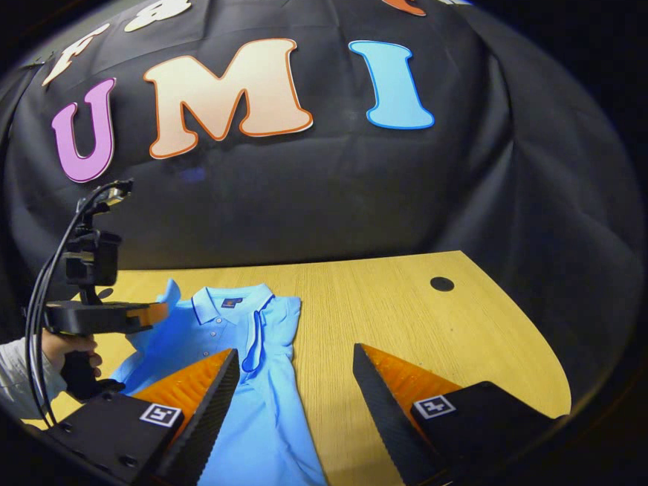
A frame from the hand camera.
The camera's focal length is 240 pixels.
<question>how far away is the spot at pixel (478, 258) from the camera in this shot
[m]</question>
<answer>About 0.665 m from the camera.</answer>
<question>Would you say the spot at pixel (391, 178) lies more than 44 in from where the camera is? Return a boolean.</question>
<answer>False</answer>
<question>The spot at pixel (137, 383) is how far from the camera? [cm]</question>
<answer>It's roughly 20.7 cm from the lens.</answer>
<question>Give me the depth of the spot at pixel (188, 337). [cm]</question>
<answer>Close to 32.9 cm.</answer>
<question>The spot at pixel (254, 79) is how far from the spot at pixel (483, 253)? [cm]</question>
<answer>roughly 83.0 cm</answer>
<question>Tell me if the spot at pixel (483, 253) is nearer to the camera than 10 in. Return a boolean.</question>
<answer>False</answer>
